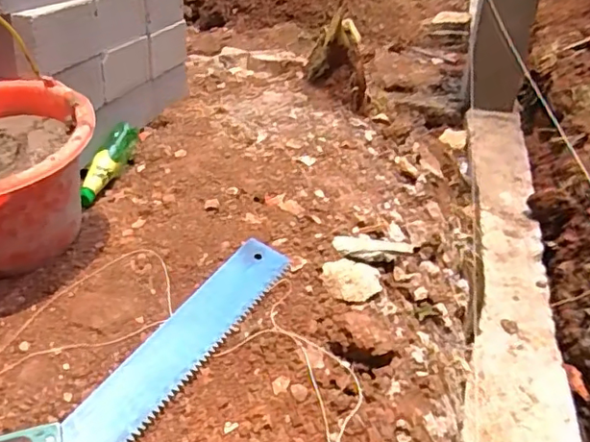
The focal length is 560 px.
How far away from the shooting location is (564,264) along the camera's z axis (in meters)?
1.44

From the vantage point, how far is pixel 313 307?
0.76 meters

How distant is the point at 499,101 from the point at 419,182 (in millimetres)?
1274

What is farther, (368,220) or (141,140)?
(141,140)

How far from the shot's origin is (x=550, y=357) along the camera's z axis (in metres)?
1.12

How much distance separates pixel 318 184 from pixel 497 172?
99.9cm

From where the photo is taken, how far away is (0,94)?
0.78 metres

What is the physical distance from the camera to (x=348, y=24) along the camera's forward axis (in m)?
1.26

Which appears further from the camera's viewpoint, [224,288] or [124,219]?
[124,219]

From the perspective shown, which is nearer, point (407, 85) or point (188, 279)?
point (188, 279)

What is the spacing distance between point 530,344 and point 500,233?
1.279 feet

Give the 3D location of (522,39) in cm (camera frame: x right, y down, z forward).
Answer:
(80.5, -65.7, 214.5)

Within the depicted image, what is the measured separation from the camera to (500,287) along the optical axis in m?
1.29

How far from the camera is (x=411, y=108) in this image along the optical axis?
2269 millimetres

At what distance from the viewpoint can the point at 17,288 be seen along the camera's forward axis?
735 millimetres

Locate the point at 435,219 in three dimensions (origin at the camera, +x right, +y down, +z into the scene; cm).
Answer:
(24.0, -0.5, 103.8)

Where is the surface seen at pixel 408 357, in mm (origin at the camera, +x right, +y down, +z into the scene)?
(138, 170, 752)

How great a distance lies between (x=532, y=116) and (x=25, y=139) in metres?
2.03

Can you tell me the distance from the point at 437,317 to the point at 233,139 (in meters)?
0.51

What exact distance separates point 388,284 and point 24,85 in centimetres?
60.9

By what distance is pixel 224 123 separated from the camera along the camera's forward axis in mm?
1189

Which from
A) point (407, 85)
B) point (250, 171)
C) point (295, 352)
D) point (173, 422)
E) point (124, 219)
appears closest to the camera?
point (173, 422)

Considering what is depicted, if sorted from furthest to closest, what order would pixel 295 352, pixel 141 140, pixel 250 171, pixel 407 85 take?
pixel 407 85 → pixel 141 140 → pixel 250 171 → pixel 295 352
